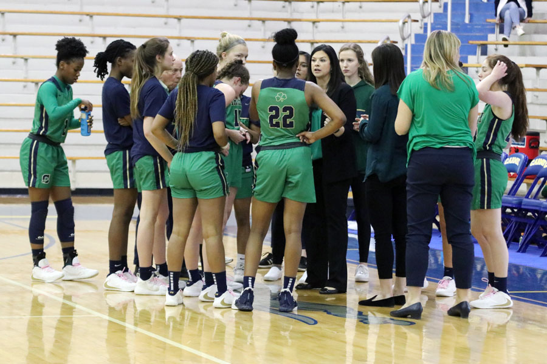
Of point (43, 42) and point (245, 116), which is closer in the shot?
point (245, 116)

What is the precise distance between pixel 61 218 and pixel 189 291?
5.13 ft

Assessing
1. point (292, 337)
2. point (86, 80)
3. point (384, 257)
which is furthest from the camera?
point (86, 80)

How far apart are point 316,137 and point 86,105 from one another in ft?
8.03

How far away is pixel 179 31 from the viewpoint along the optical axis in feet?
78.9

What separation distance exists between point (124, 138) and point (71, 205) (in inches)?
45.7

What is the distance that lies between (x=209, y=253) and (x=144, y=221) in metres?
0.89

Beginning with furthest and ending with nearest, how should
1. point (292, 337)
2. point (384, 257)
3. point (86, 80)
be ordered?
point (86, 80), point (384, 257), point (292, 337)

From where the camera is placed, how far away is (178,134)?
8.80 metres

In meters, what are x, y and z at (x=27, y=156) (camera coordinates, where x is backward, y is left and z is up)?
(-10.48, 1.68, 0.18)

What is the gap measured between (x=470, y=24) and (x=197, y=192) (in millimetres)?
14724

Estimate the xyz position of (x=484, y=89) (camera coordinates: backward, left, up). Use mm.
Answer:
(-8937, -1224, 539)

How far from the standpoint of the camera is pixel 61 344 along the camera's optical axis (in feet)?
24.2

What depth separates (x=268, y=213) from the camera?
8.88 metres

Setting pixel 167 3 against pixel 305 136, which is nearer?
pixel 305 136

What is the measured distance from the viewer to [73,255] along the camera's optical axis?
10.8m

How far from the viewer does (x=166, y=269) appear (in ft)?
33.6

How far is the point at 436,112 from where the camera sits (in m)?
8.26

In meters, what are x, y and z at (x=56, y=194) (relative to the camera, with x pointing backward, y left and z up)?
(-10.77, 1.52, -0.09)

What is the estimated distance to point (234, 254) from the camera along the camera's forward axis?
13109mm

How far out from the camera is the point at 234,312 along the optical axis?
8.75 metres

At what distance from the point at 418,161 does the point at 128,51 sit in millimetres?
2481

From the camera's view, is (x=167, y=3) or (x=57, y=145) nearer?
(x=57, y=145)
